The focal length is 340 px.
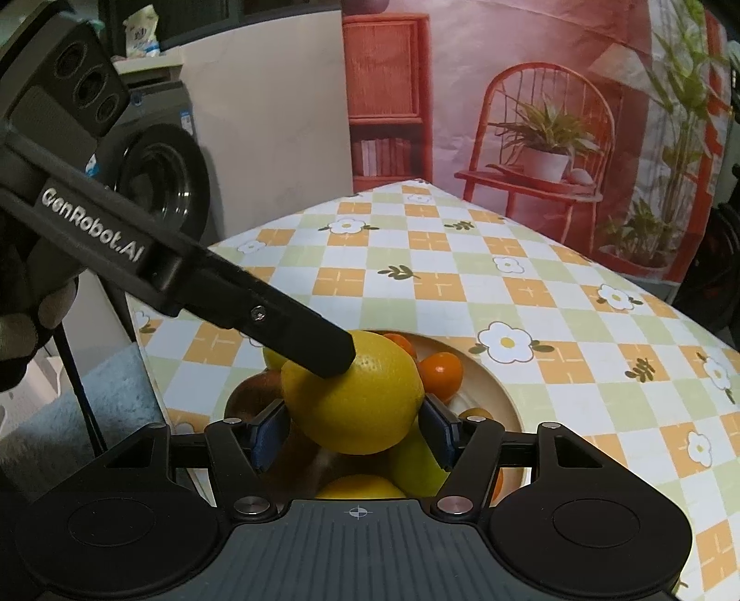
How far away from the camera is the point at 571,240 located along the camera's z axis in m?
0.876

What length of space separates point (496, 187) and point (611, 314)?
24.79 inches

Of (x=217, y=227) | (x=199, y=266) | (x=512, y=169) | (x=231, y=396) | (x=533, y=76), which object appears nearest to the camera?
(x=199, y=266)

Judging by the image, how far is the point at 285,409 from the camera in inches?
5.04

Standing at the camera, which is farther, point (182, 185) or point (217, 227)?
point (217, 227)

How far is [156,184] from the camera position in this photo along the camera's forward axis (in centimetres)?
103.2

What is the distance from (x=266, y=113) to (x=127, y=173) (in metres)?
0.531

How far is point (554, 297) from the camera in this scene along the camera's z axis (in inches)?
13.96

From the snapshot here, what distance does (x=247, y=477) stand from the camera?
0.065 meters

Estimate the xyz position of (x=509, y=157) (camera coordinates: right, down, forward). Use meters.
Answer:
(0.409, -0.438, 0.770)

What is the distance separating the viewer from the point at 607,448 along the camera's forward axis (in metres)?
0.204

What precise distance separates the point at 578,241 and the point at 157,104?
142.3 centimetres

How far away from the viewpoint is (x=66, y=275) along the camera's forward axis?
98 mm

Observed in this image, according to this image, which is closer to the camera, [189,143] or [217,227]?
[189,143]

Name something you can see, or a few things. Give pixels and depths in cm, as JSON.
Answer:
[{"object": "washing machine", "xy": [162, 180], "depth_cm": 104.1}, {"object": "bowl", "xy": [490, 384], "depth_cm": 23.7}]

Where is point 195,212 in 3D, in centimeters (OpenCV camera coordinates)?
(-58.3, -40.6, 112.6)

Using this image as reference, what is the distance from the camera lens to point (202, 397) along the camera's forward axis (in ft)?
0.884

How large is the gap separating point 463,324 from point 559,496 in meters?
0.284
